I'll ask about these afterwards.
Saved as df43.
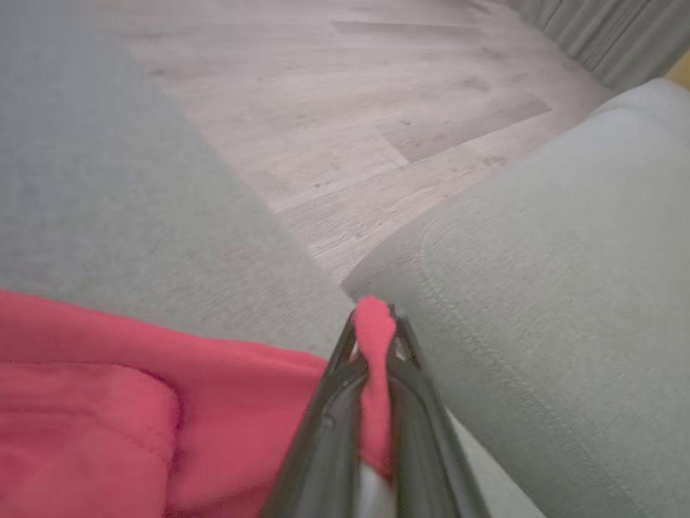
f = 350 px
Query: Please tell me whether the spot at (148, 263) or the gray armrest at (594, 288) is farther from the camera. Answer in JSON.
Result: {"estimate": "gray armrest at (594, 288)"}
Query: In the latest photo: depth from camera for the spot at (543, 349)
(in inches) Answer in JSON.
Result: {"estimate_in": 11}
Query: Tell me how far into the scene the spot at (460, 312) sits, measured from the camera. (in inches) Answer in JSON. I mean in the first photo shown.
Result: {"estimate_in": 12}
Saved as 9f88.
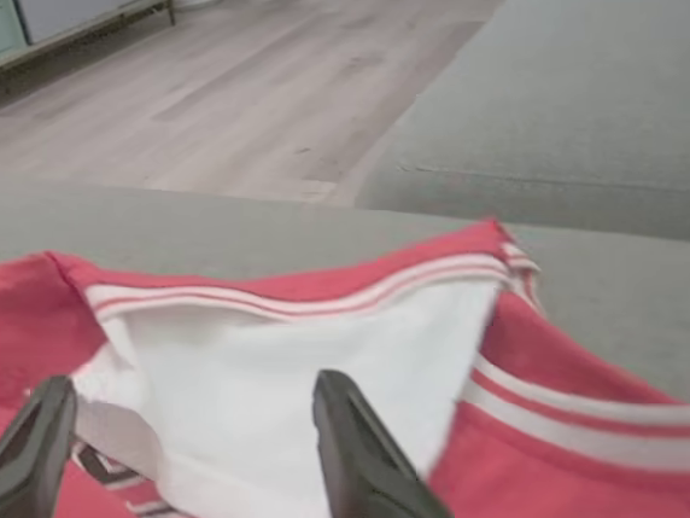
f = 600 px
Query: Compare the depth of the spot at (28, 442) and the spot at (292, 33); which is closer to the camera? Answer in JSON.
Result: {"estimate": "spot at (28, 442)"}
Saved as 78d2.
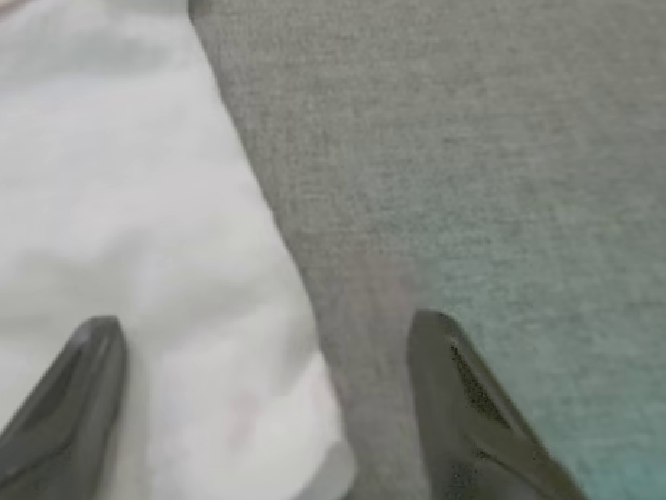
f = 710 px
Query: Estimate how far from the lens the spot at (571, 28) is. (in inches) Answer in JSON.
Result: {"estimate_in": 6}
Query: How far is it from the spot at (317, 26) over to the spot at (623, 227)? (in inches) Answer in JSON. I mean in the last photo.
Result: {"estimate_in": 3}
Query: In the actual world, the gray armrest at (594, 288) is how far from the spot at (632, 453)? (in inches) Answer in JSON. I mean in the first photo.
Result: {"estimate_in": 6}
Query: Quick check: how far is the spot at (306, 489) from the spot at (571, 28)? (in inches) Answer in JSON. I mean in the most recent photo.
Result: {"estimate_in": 4}
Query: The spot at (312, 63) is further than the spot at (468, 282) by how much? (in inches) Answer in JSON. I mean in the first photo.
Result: {"estimate_in": 34}
